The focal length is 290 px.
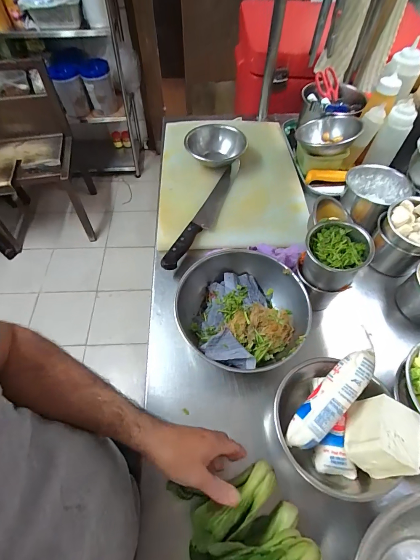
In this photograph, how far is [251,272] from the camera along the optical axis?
1.813 feet

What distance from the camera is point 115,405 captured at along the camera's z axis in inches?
13.10

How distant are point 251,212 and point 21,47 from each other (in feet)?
6.130

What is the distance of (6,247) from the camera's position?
1.669 metres

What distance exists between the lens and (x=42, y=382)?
32.1cm

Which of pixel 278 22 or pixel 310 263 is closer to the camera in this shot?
pixel 310 263

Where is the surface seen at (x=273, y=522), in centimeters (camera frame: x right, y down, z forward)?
(8.1, 30.6, 36.3)

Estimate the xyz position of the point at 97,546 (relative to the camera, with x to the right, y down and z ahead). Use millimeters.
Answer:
(-100, 236, 255)

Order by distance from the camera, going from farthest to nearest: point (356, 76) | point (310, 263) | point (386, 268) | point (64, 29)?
1. point (64, 29)
2. point (356, 76)
3. point (386, 268)
4. point (310, 263)

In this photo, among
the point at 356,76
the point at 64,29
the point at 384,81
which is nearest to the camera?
the point at 384,81

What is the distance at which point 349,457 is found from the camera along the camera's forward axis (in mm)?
377

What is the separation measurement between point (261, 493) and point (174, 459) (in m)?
0.136

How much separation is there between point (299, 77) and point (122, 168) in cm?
151.3

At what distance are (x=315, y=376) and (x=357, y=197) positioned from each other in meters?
0.399

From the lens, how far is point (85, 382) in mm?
339

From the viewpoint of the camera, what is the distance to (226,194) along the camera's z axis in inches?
27.63

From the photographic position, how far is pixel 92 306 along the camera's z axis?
160.9 cm

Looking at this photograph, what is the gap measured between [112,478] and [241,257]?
1.235 ft

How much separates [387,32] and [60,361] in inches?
43.28

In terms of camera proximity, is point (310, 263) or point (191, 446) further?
point (310, 263)

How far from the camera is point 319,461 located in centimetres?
39.6

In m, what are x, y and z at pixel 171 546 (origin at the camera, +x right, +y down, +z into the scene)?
(-0.059, 0.406, 0.438)

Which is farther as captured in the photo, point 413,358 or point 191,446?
point 413,358
